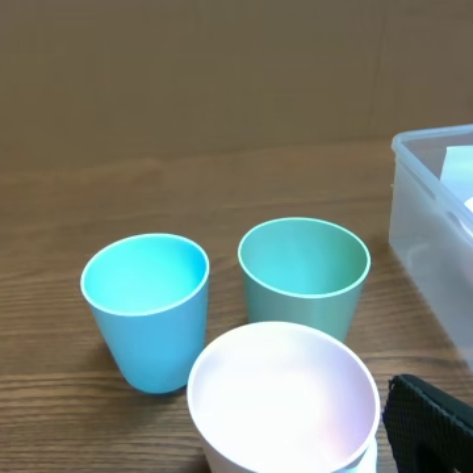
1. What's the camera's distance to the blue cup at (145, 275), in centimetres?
It's about 29.0 cm away.
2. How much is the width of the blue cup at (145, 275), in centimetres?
Close to 6.4 cm.
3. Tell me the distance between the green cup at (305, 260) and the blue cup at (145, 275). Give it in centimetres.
I get 11.0 cm.
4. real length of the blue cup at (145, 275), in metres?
Looks like 0.101 m.
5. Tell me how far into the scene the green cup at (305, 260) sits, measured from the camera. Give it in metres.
That's 0.294 m.
